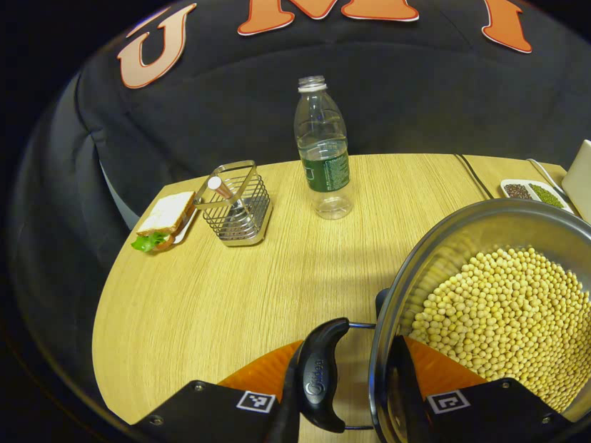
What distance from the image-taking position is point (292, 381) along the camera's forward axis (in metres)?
0.080

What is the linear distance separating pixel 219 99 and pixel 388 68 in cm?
41.4

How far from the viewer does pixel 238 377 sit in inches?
3.33

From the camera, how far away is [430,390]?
55mm

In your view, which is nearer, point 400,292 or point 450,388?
point 450,388

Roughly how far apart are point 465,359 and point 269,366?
5.92 inches

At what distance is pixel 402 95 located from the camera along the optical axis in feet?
1.342

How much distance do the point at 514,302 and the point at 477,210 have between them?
10.9 cm

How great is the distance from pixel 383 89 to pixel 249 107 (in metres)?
0.330

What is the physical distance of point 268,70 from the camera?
0.415 meters

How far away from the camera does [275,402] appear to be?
2.35 inches

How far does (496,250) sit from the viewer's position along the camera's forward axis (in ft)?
0.524

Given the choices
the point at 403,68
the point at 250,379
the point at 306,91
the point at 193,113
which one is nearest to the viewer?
the point at 250,379

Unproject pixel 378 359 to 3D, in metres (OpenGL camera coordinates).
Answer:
(0.038, -0.080, -0.090)

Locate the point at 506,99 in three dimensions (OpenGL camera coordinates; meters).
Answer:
(0.470, 0.364, -0.292)

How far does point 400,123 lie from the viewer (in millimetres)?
473

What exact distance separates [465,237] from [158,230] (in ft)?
1.604

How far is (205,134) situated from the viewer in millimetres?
598

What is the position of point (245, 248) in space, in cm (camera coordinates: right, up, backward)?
(-8.4, -4.9, -37.0)

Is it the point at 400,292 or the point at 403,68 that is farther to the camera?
the point at 403,68

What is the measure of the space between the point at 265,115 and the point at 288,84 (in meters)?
0.114

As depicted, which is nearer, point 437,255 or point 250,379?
point 250,379

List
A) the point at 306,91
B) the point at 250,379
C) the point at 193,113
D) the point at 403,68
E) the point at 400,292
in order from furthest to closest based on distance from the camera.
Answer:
the point at 193,113 > the point at 403,68 > the point at 306,91 > the point at 400,292 > the point at 250,379
